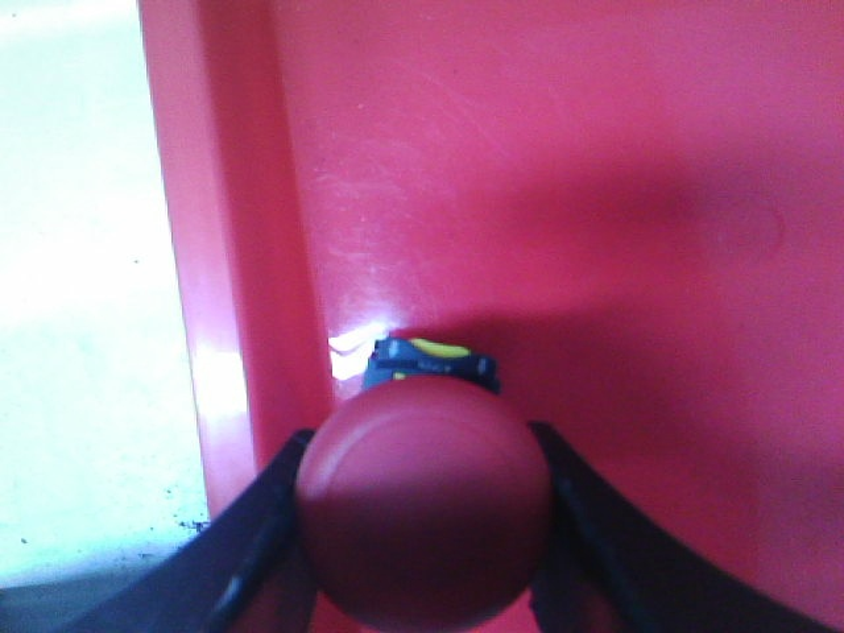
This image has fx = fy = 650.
> How much do the fingers need to go left or right to get in line with the red tray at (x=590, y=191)? I need it in centimetres. A rough figure will do. Digits only. Count left as positive.
-4
> wrist view, fingers at the red tray, up or down?
up
> In gripper-forward terms, how far away is the red tray from the tips? I need it in centimetres. A rough figure will do. Digits only.
7
